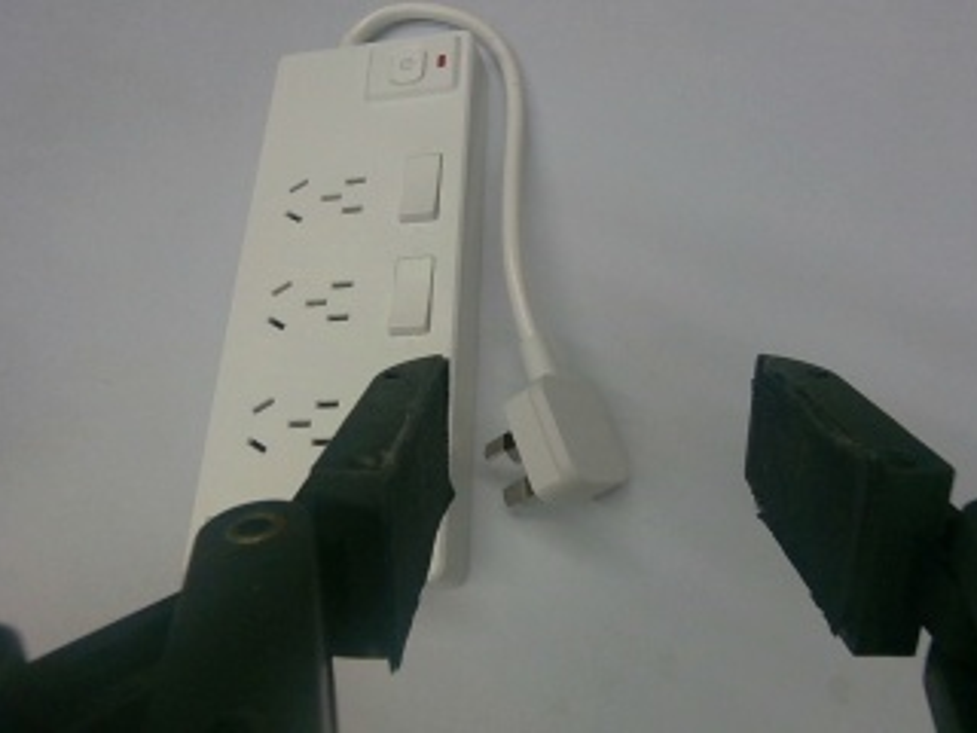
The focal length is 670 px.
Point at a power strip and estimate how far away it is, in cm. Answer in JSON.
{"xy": [355, 291], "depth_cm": 23.1}
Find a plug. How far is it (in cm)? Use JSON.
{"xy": [560, 438], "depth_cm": 18.9}
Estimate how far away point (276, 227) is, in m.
0.248
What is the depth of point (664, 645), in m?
0.197
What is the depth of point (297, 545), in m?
0.067
